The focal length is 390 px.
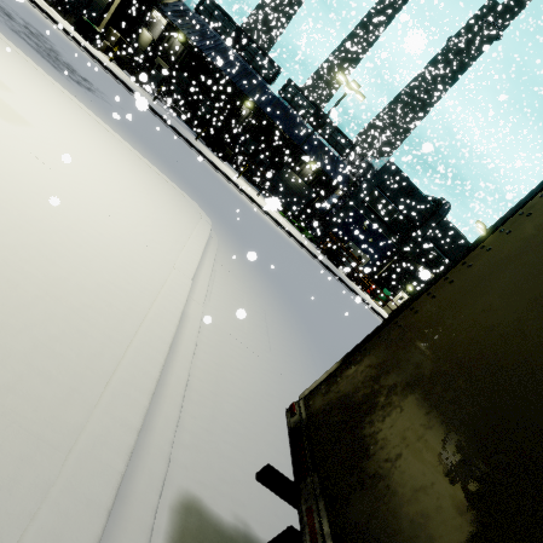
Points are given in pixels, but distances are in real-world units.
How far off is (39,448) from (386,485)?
179 centimetres

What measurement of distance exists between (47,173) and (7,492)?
14.2ft

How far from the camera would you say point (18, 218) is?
11.7ft

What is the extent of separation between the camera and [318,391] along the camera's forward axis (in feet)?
8.05

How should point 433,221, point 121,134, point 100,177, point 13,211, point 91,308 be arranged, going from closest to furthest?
point 91,308
point 13,211
point 100,177
point 121,134
point 433,221

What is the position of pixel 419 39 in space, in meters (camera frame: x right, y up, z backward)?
(1.00, 1.61, -2.98)

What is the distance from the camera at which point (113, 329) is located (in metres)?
3.32

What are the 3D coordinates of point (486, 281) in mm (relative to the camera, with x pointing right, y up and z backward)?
(1038, -58, -2032)

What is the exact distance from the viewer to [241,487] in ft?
11.0

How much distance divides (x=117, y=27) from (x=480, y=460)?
42.1 meters

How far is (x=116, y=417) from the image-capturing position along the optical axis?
249 cm

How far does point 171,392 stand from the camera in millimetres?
3537

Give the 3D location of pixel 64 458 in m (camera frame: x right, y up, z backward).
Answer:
(-1.18, -1.07, -2.01)

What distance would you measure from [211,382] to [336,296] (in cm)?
1615

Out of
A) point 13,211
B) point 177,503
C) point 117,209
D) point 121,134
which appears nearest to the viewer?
point 177,503

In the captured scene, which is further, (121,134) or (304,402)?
(121,134)

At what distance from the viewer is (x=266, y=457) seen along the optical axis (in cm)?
405

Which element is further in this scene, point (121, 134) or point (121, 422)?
point (121, 134)

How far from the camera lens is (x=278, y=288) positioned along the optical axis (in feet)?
37.2

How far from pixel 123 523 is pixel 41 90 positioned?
28.8 feet

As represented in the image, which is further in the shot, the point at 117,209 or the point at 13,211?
the point at 117,209

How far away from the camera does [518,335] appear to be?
165cm

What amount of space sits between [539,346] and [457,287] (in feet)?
2.14
